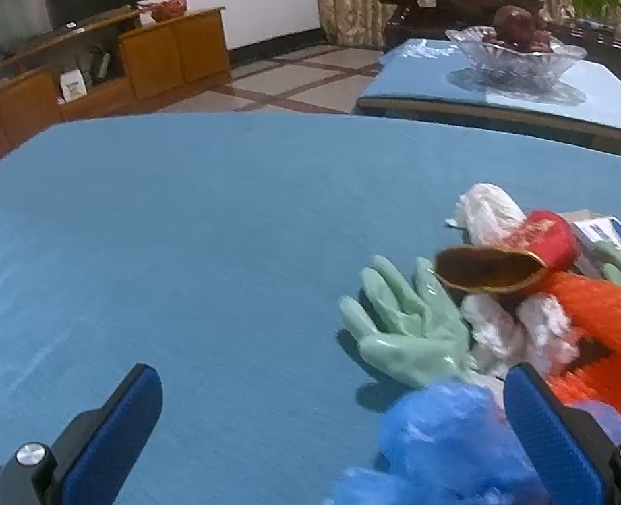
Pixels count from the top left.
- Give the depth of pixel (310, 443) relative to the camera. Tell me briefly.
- Measured from the camera, pixel (310, 443) is 0.206 m away.
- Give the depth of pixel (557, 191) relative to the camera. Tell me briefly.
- Measured from the camera, pixel (557, 191) is 0.368 m away.
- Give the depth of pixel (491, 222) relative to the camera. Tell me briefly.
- Measured from the camera, pixel (491, 222) is 0.295 m away.
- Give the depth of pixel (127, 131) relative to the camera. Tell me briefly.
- Measured from the camera, pixel (127, 131) is 0.666 m away.
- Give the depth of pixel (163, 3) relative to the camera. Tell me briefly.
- Measured from the camera, pixel (163, 3) is 2.365 m away.
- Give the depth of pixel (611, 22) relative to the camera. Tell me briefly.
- Measured from the camera, pixel (611, 22) is 1.518 m away.
